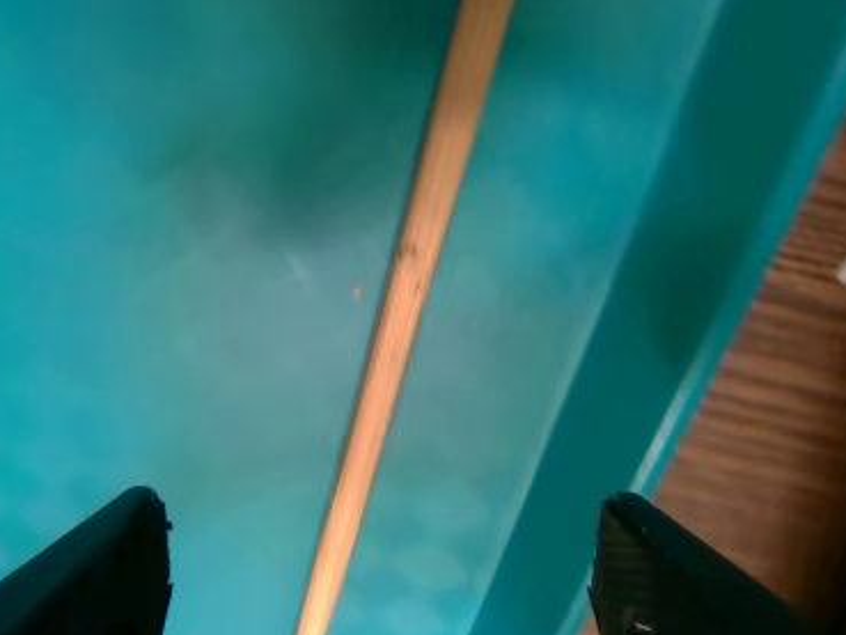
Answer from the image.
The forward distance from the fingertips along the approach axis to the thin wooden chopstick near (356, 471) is 4 centimetres.
